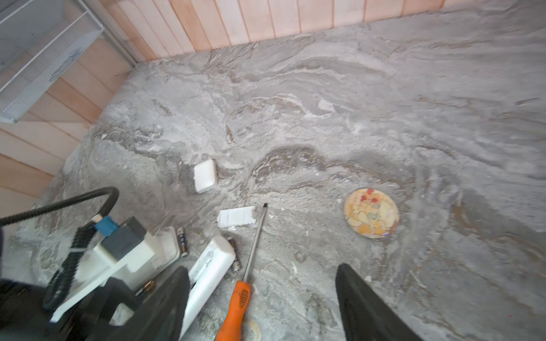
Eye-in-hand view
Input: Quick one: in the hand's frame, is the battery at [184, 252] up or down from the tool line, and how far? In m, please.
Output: 0.149 meters down.
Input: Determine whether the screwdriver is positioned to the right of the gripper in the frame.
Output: No.
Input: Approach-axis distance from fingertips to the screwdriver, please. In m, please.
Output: 0.051 meters.
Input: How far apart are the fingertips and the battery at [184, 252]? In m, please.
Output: 0.233 meters.
